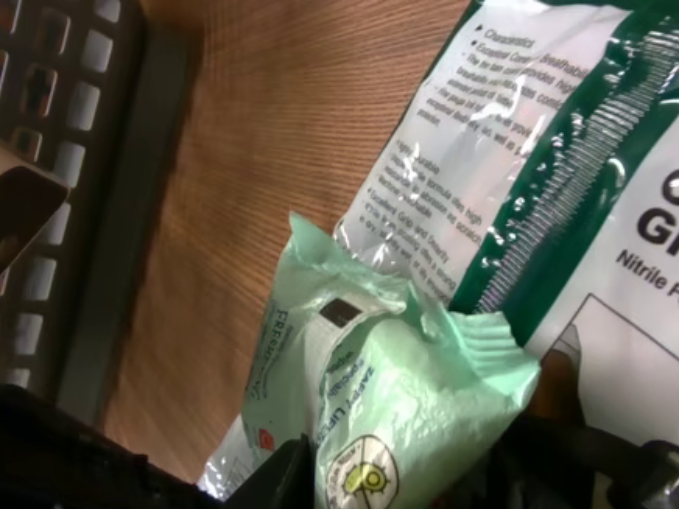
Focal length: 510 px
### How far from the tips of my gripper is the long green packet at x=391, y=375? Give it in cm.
Around 2.1 cm

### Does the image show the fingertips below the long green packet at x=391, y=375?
Yes

